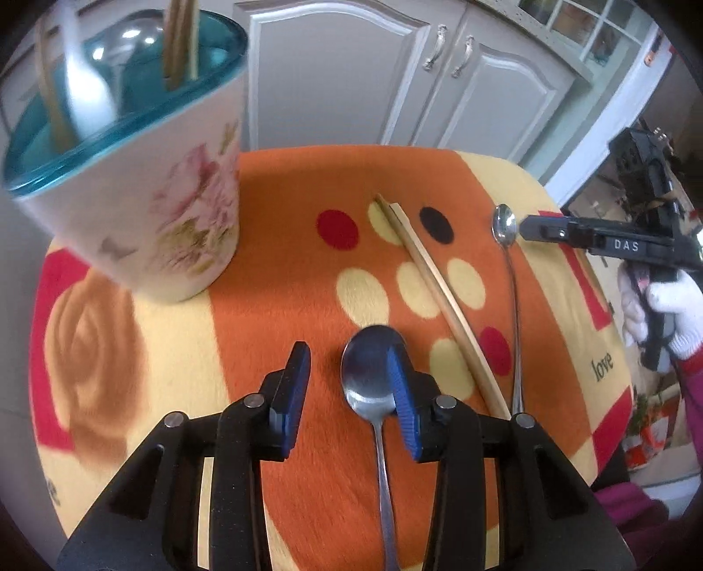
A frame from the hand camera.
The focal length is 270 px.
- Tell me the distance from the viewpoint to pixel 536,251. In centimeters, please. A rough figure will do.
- 22 centimeters.
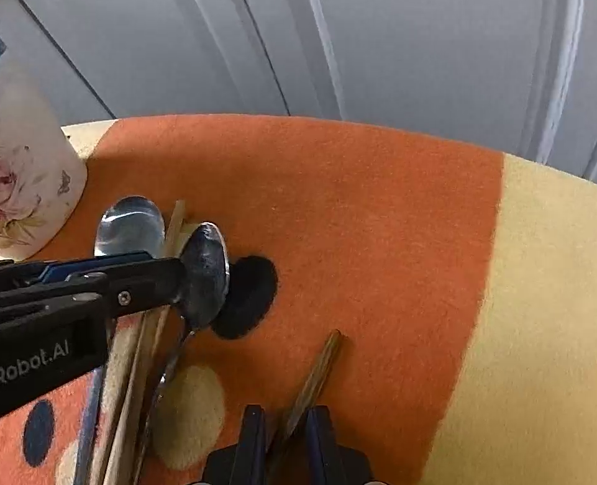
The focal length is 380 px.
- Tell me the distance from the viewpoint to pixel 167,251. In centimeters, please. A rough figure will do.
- 17 centimeters.
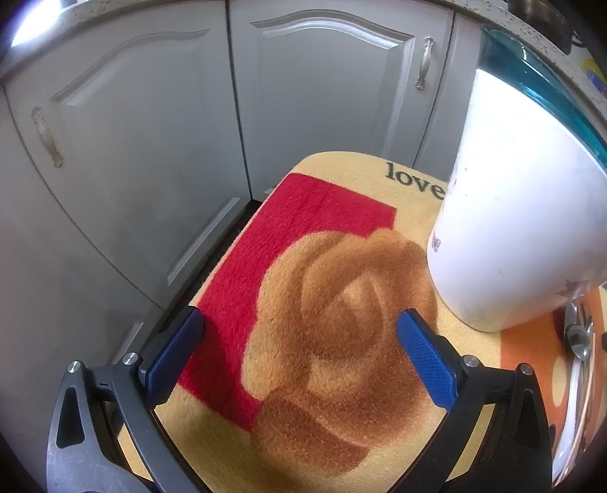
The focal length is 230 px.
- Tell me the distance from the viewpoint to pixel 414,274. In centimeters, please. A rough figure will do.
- 12 centimeters.
